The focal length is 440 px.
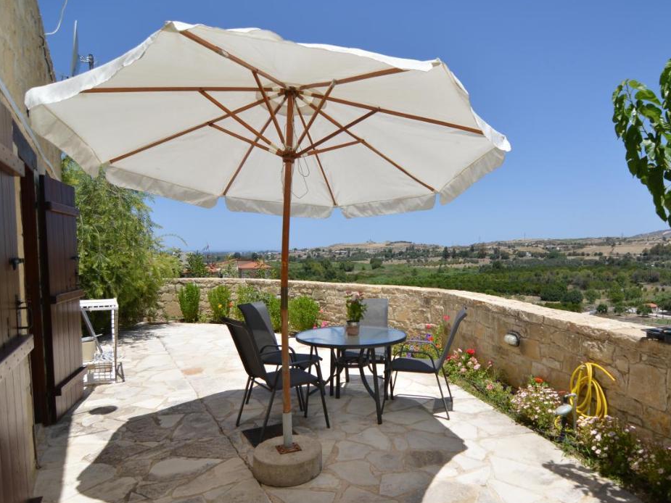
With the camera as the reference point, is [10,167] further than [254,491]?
No

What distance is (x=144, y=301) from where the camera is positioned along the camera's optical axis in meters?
8.94

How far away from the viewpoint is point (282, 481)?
276 cm

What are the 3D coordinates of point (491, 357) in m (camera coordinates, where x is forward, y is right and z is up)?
(4.77, 1.75, -1.19)

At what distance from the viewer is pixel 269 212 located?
421 centimetres

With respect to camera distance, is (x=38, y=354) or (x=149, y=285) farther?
(x=149, y=285)

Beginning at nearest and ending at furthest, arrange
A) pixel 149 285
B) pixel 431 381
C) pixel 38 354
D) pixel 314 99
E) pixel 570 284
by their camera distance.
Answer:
pixel 314 99 < pixel 38 354 < pixel 431 381 < pixel 570 284 < pixel 149 285

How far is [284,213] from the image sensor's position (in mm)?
3014

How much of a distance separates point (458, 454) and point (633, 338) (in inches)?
59.3

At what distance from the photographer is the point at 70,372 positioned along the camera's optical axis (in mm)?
4337

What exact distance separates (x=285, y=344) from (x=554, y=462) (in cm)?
206

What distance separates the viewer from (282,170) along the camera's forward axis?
4056 mm

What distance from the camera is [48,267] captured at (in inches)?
156

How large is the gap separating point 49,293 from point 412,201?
3.17 metres

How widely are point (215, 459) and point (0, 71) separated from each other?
286 centimetres

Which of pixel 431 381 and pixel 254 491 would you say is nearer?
pixel 254 491

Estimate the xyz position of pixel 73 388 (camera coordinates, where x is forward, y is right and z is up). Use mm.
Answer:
(4360, -2415, -1290)

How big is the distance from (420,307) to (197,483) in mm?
4350

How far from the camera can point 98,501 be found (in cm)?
271

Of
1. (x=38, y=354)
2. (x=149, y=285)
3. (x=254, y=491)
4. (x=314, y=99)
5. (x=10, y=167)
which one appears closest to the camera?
(x=10, y=167)

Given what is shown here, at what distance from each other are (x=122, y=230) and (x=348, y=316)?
5.45m

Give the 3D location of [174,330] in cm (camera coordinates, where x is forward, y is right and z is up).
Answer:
(865, -298, -149)

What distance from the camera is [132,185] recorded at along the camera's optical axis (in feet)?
12.0
